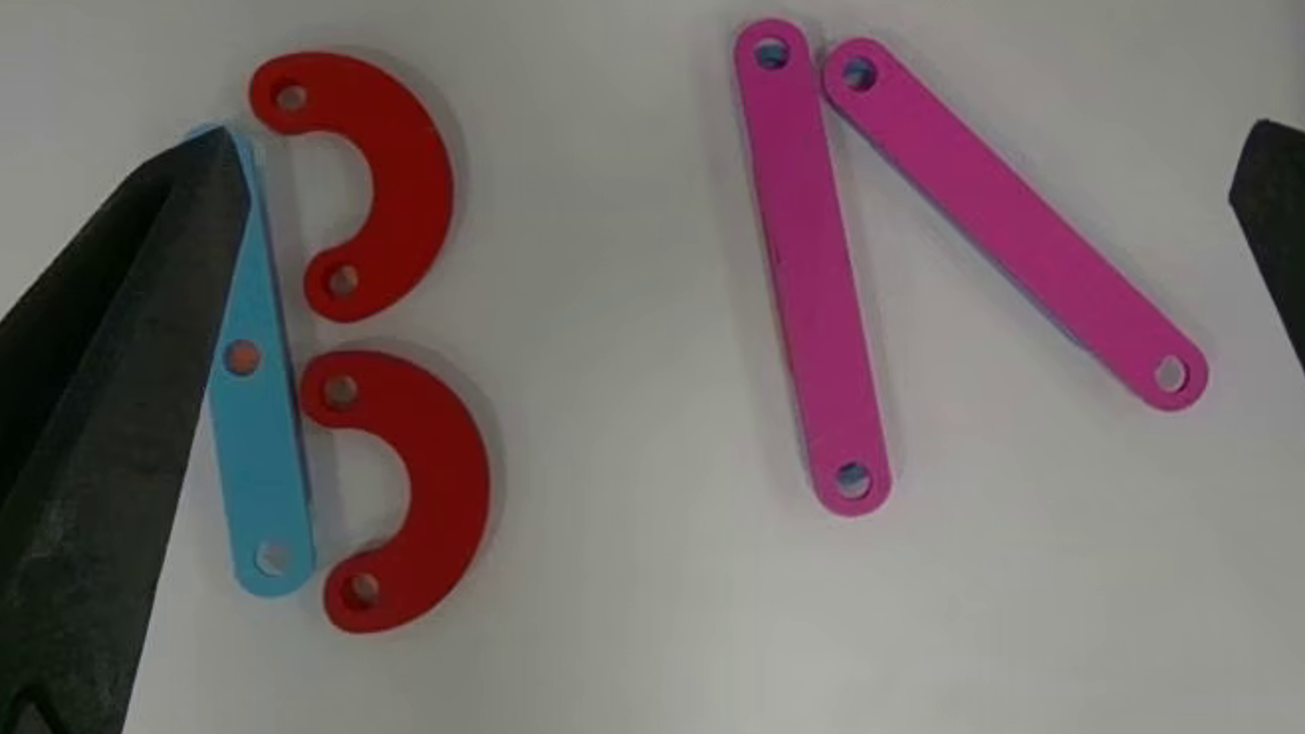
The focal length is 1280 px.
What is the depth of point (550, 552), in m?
0.332
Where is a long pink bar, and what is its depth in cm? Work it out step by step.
Position in the image: (927, 141)
Edges: (830, 50), (1193, 399)
Apparent size = √((1193 − 830)² + (399 − 50)²) = 504 px
Real size ≈ 13.3 cm
Depth = focal length × real size / apparent size = 1280 × 13.3 / 504 = 33.8 cm
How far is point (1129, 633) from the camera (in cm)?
33.5
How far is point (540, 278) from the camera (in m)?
0.340
